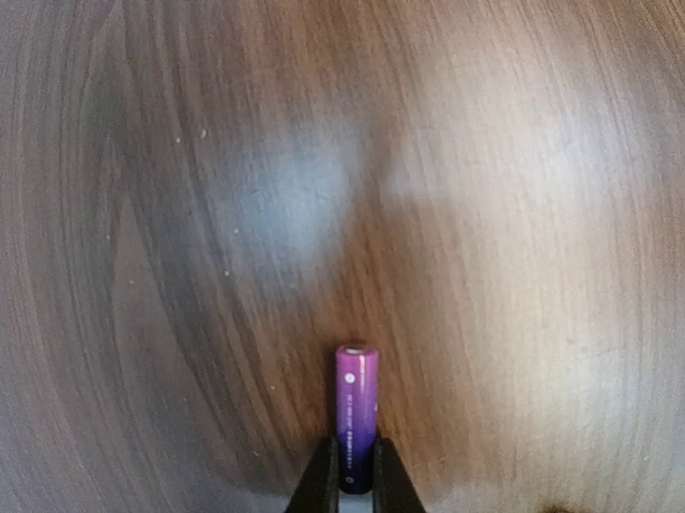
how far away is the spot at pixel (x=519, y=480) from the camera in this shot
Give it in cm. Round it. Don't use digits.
nine centimetres

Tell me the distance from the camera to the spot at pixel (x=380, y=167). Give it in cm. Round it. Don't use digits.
nine centimetres

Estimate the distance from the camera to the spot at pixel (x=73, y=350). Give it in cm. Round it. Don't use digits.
ten centimetres

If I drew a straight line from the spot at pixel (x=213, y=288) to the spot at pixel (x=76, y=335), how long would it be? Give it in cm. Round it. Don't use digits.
six centimetres

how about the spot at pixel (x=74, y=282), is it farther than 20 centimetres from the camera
no

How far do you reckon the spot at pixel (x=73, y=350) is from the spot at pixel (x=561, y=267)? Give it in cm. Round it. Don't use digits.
sixteen centimetres

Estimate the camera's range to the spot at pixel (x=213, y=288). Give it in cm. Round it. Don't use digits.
nine centimetres

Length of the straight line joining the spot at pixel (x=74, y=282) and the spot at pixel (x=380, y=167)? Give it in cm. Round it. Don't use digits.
eleven centimetres

